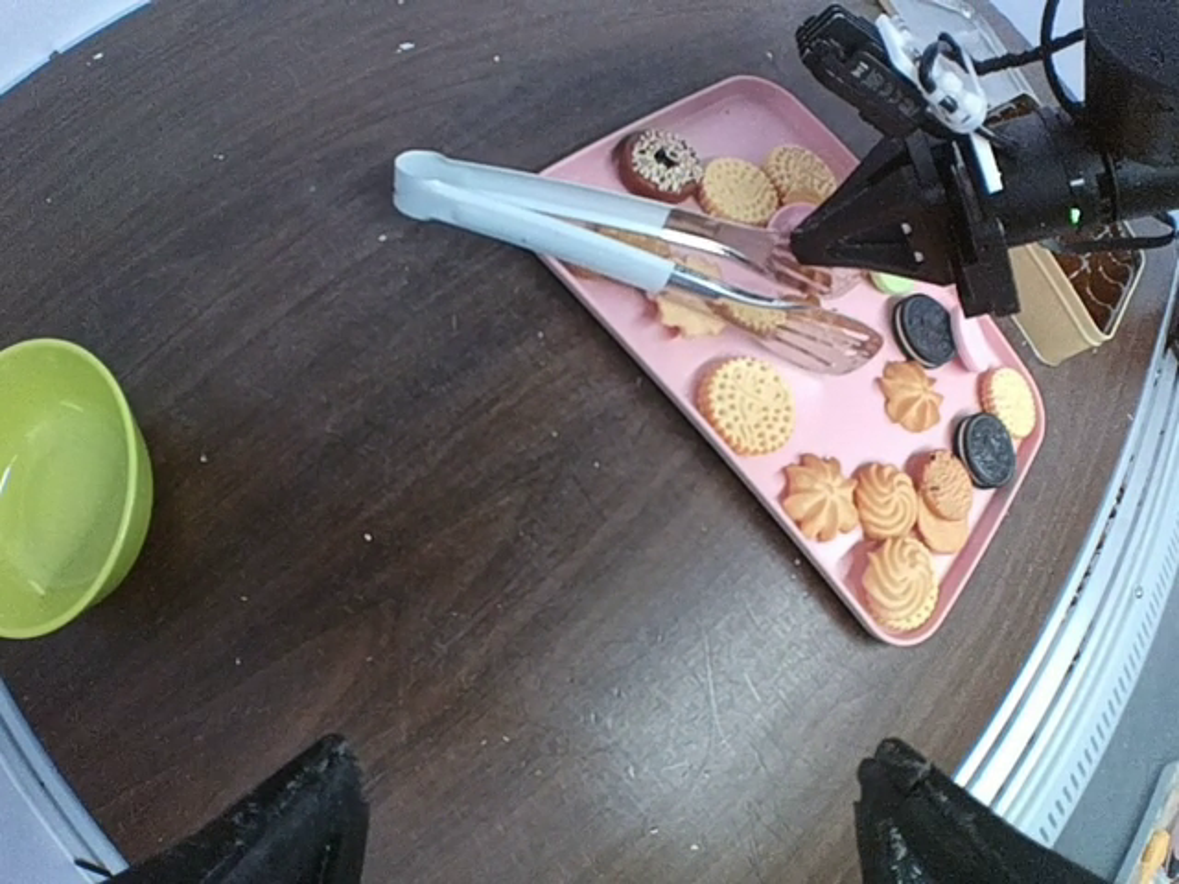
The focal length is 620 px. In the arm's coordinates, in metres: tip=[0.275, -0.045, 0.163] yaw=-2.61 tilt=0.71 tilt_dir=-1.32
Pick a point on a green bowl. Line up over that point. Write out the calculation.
Green bowl: pixel (65, 488)
Going straight down, the gripper lands at: (524, 685)
Gap right in the picture ≈ -0.207 m
Gap up in the picture ≈ 0.065 m
Picture right, in the arm's axes = (cos(yaw), sin(yaw)) = (cos(-2.61), sin(-2.61)) = (-0.862, -0.507)
Picture up, in the arm's axes = (-sin(yaw), cos(yaw)) = (0.507, -0.862)
Move = gap right × picture right + gap up × picture up = -0.207 × (-0.862, -0.507) + 0.065 × (0.507, -0.862) = (0.211, 0.049) m
Target = tip + move = (0.275, -0.045) + (0.211, 0.049) = (0.486, 0.004) m
Length of the move = √(0.211² + 0.049²) = 0.217 m
Already lined up (within 0.02 m)? 0.217 ≥ 0.02, so no
